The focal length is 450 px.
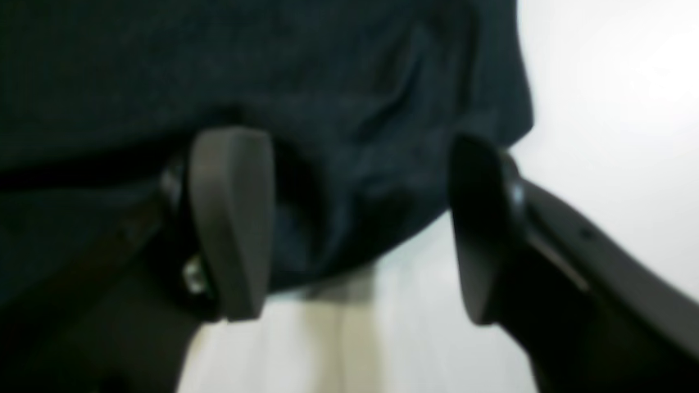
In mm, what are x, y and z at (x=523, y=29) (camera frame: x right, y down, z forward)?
(59, -57, 152)

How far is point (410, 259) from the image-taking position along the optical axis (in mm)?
150

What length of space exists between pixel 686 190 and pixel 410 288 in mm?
94

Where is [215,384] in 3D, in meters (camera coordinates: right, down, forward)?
(-0.048, 0.067, 0.160)

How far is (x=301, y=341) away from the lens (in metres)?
0.156

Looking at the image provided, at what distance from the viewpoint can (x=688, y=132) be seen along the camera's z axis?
0.142 meters

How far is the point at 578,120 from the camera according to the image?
14.7cm

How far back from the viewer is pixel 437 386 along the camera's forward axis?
5.82 inches

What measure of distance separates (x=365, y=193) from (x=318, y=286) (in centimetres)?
3.8

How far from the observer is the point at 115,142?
0.161m

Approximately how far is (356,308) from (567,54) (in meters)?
0.111

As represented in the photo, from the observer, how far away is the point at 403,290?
151 millimetres

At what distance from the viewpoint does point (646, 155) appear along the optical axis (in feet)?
0.470

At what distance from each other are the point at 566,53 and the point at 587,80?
1.2 cm

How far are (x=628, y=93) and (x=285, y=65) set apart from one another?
115mm

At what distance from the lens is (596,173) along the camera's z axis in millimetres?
145

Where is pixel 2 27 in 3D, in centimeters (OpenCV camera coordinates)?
(-14.3, -7.0, 18.7)

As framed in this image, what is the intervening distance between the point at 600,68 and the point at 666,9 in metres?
0.029
